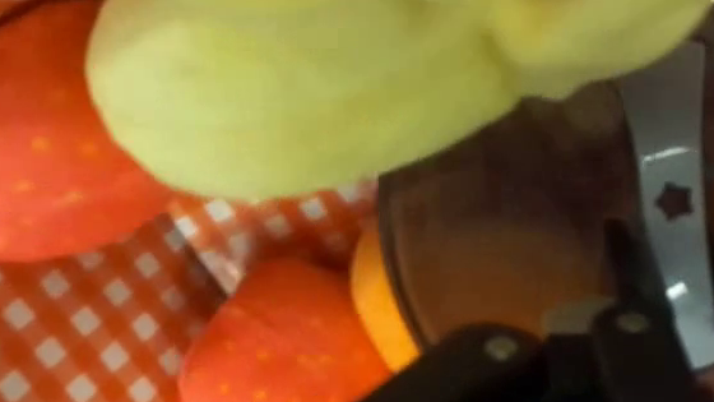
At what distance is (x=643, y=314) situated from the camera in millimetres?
123

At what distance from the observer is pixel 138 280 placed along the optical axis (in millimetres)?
255

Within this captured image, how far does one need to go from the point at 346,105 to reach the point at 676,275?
6.3 cm

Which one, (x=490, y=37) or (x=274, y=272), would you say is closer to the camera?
(x=490, y=37)

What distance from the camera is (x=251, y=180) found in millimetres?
170

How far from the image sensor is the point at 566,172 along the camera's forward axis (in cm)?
17.7

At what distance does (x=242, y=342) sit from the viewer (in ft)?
0.738

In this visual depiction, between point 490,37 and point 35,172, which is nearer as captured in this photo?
point 490,37

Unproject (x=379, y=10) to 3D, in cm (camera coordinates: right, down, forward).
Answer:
(0.4, -3.0, 14.8)

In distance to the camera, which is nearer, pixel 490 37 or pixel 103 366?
pixel 490 37

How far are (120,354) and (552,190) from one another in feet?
0.411

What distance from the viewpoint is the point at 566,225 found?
0.582 feet

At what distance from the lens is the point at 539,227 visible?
0.591 ft

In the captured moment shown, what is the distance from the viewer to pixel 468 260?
18.6cm

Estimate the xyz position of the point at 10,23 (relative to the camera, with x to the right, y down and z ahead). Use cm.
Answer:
(-6.6, -3.5, 19.5)

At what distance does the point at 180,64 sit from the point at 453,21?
0.150ft

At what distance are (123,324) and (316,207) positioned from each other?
0.057 m

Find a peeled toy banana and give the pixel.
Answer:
(309, 59)
